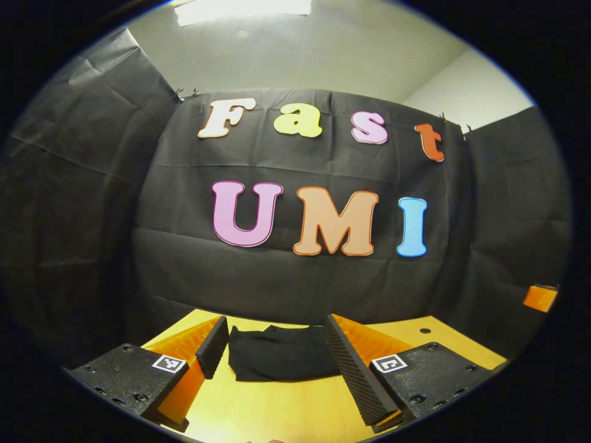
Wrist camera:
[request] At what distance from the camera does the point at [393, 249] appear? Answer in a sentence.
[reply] The image puts the point at [393, 249] at a depth of 29.9 inches.
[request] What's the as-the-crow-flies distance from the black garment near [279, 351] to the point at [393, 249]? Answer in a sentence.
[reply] The distance from the black garment near [279, 351] to the point at [393, 249] is 24.7 inches.
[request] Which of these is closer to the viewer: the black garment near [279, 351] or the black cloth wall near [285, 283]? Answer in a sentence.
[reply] For the black garment near [279, 351] versus the black cloth wall near [285, 283], closer to the camera is the black garment.
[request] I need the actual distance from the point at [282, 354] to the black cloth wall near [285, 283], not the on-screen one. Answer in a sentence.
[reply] The distance separating the point at [282, 354] and the black cloth wall near [285, 283] is roughly 13.4 inches.
